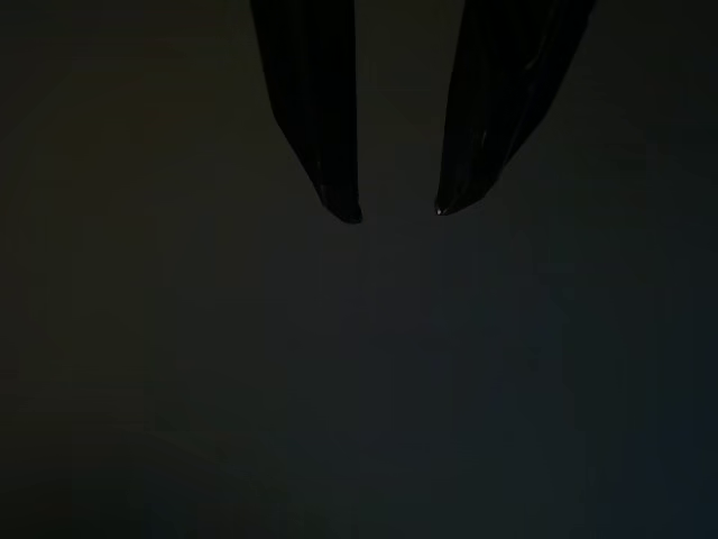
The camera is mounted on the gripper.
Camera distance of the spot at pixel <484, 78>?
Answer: 7.4 cm.
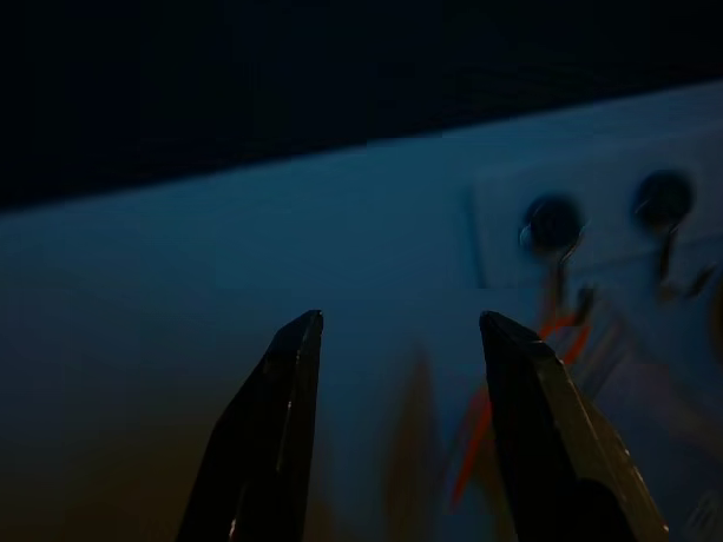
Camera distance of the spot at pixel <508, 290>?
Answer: 15.5 cm.
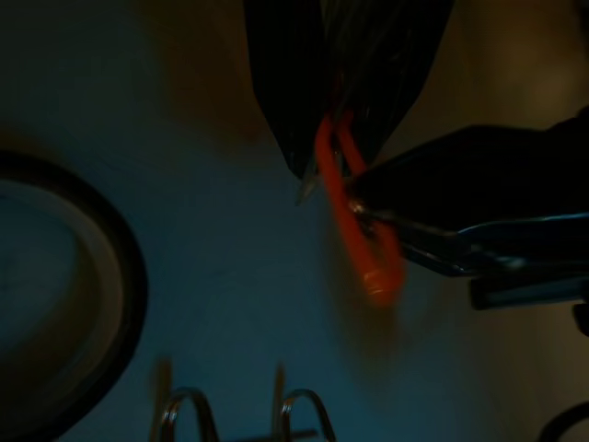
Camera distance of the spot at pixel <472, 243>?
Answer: 6.4 cm.
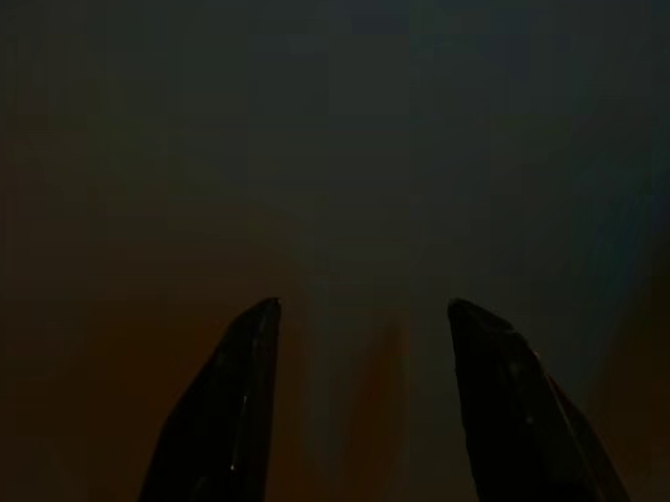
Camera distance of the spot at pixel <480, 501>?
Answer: 8.7 cm.
